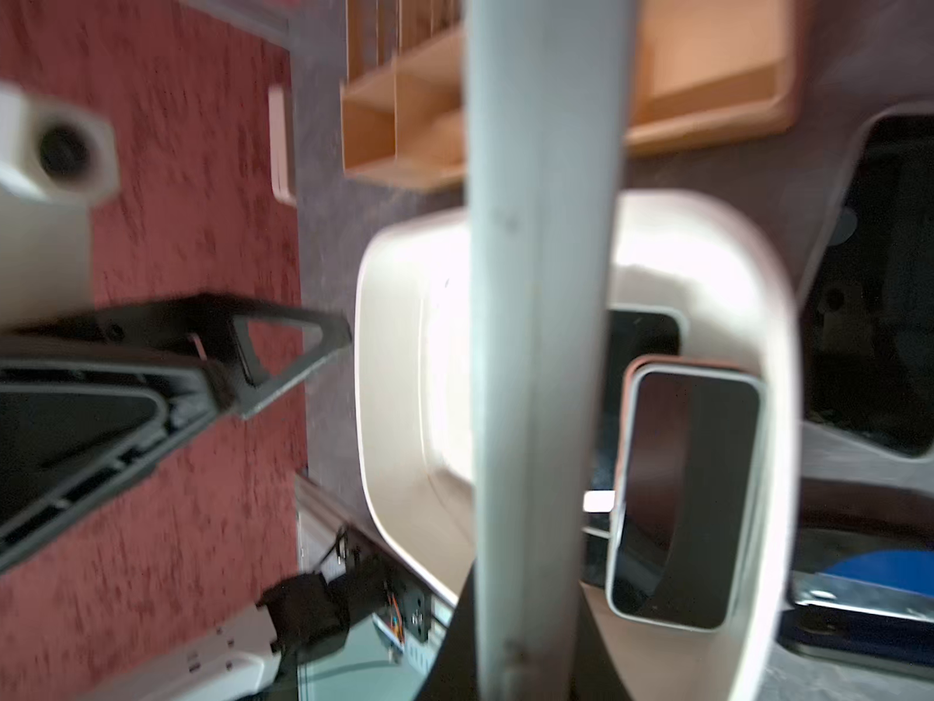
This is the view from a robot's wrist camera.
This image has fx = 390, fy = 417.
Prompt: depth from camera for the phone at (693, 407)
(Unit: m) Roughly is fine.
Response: around 0.24 m

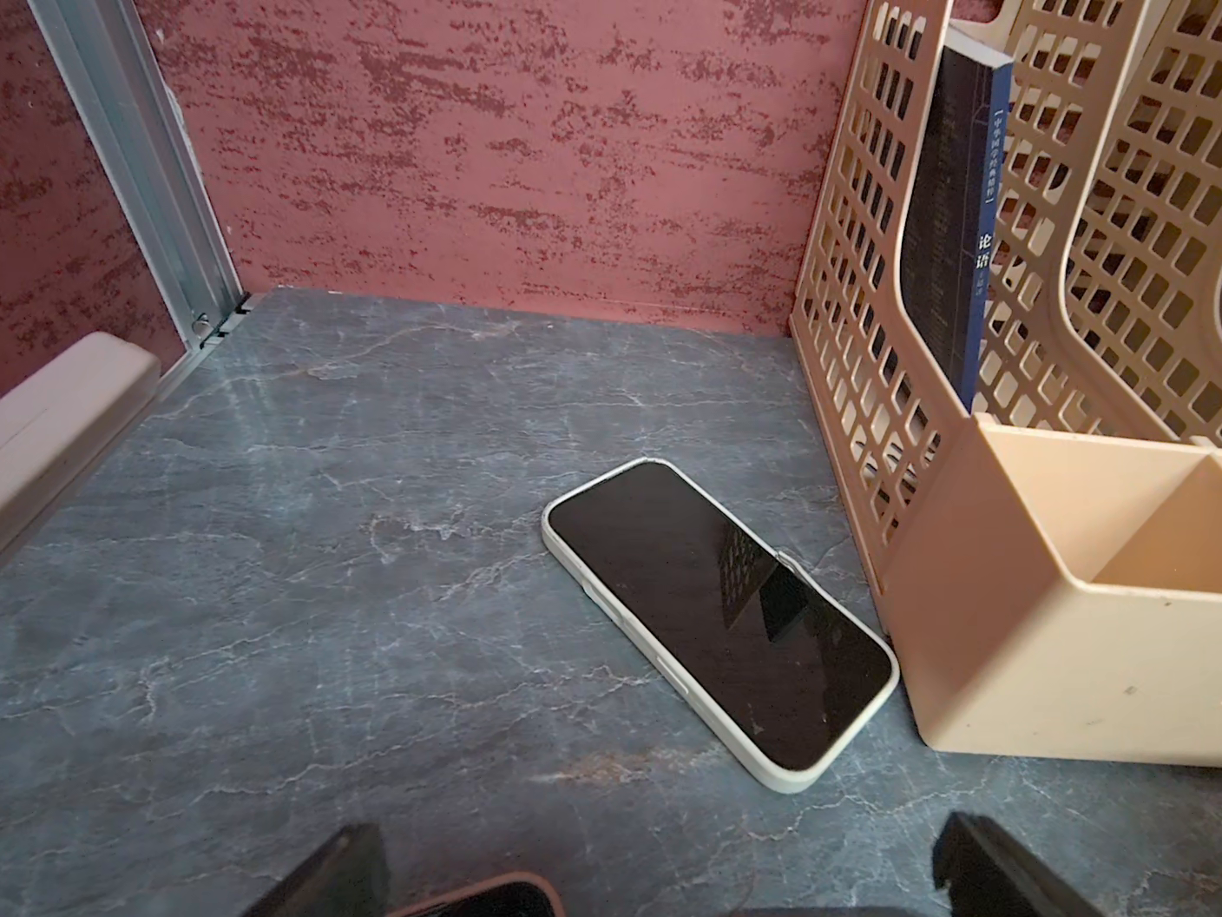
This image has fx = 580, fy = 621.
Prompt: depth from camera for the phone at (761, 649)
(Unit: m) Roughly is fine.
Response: around 0.23 m

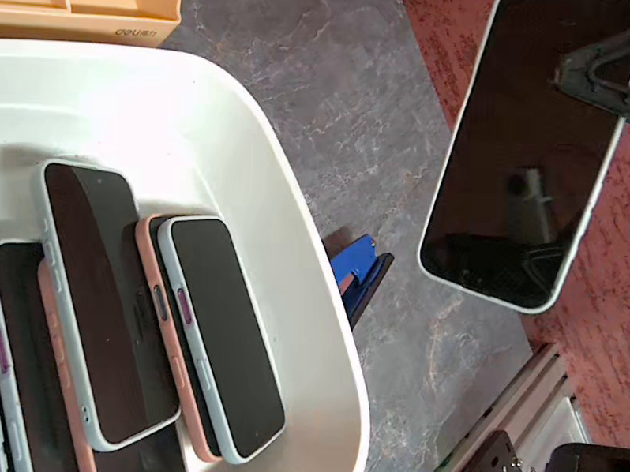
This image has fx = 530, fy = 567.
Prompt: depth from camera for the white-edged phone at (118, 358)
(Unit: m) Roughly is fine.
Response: around 0.29 m

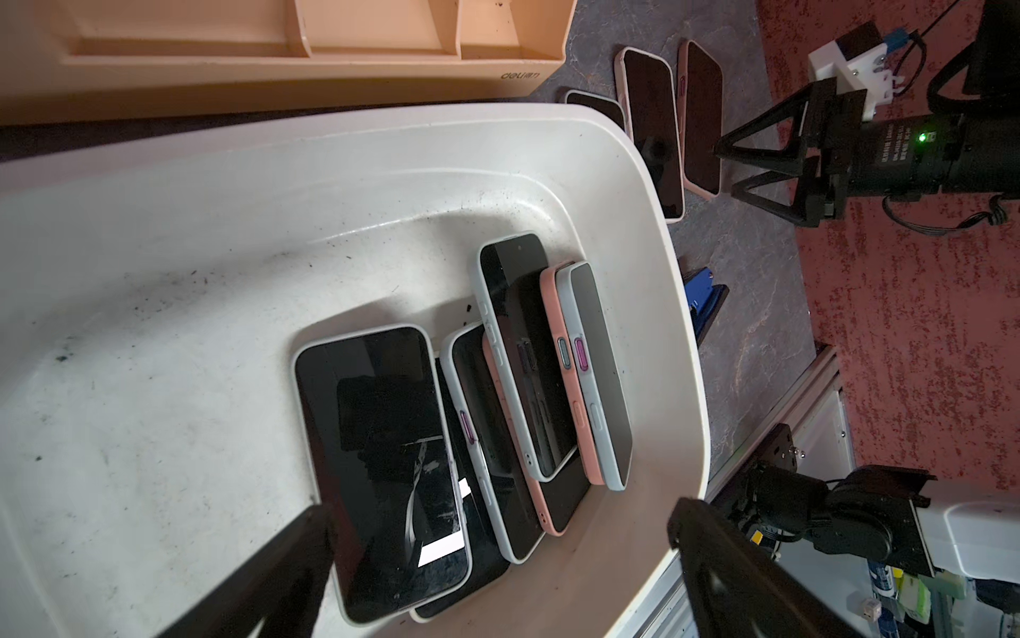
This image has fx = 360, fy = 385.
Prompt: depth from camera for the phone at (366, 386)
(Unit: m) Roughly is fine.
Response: around 0.20 m

